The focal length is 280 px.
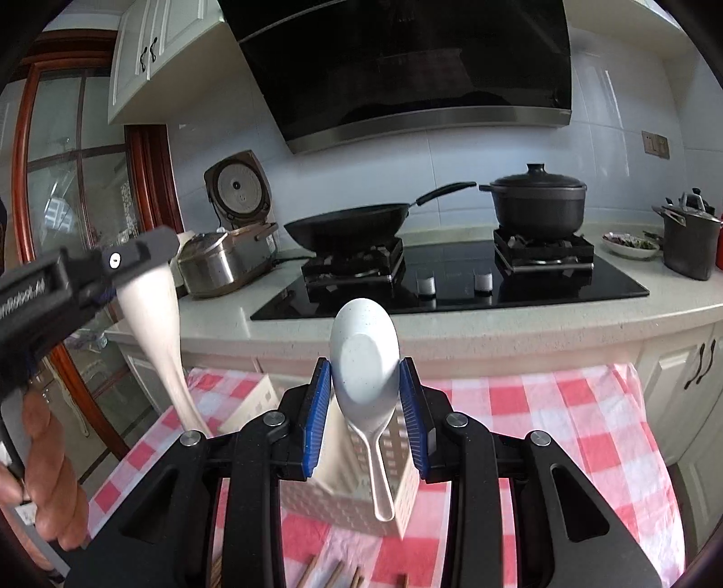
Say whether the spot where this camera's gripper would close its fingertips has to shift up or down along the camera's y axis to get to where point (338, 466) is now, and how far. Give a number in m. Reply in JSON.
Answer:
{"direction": "down", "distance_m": 0.117}

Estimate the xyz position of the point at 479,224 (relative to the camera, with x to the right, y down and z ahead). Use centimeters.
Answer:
(38.2, -24.4, 83.8)

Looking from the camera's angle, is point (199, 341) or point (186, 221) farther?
point (186, 221)

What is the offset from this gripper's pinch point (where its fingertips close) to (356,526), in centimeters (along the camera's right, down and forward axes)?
(-0.8, 18.3, 7.5)

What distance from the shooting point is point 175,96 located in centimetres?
71.6

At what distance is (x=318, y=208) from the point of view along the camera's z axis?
95.1 cm

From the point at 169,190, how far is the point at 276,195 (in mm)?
626

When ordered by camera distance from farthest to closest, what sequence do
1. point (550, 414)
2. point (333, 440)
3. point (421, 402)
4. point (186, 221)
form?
point (186, 221) > point (550, 414) > point (333, 440) > point (421, 402)

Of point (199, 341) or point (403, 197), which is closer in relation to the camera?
point (199, 341)

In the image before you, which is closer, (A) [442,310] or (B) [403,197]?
(A) [442,310]

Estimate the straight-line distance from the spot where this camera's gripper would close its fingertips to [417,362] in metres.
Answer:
0.293

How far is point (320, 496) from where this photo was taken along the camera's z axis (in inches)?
7.27

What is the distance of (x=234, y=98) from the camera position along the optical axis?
82.1 centimetres

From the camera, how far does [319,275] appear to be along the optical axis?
63.7 centimetres

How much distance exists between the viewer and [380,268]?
600 millimetres

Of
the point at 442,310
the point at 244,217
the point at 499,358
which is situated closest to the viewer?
the point at 499,358

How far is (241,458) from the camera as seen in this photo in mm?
60

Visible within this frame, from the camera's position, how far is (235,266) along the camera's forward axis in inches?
29.44

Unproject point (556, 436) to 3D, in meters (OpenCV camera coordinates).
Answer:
(0.240, 0.171, 0.254)

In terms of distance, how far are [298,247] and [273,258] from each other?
0.154 m

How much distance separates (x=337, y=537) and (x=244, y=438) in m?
0.246

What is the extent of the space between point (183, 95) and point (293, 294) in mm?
1033

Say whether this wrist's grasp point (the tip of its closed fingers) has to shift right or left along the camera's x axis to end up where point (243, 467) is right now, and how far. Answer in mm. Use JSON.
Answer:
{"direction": "left", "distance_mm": 32}

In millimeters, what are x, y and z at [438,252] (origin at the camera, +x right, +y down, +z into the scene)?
(204, -125, 731)

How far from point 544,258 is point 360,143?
66.5cm

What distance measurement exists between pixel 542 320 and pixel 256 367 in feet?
1.690

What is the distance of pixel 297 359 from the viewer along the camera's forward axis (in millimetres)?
445
